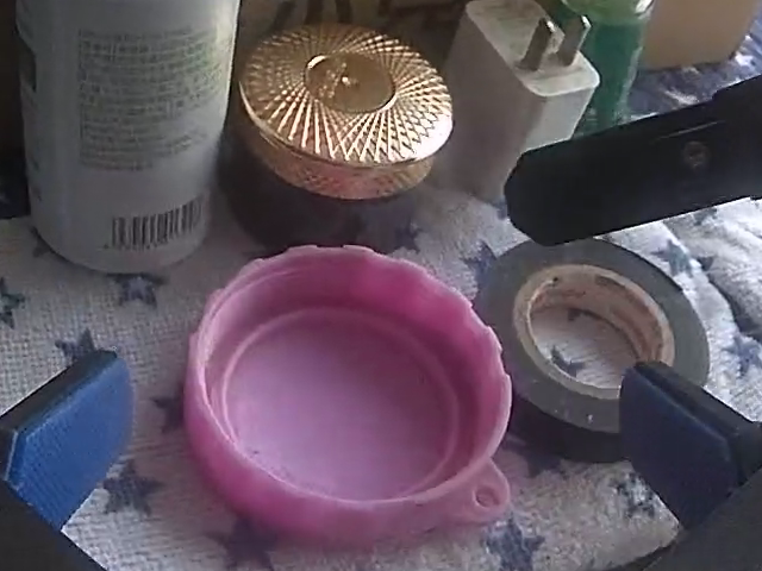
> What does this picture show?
A gripper with blue pads is held over a star-patterned cloth with a pink lid-like object, a roll of tape, a jar with a gold lid, a charger plug and a bottle on it.
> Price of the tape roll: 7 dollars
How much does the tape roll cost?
7 dollars
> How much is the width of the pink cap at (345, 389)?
roughly 69 mm
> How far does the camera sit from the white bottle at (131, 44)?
It's 176 mm away.
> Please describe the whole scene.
Several everyday items sit close together on a pale cloth printed with dark stars. A shallow round pink item with a small loop is in front, with a roll of dark tape beside it. Behind them are a bottle with a barcode, a jar with a shiny gold lid, a white charger plug and something green.
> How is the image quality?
The picture is a bit soft and grainy, with dull lighting.
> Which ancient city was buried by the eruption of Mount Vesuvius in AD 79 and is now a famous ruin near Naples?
Pompeii
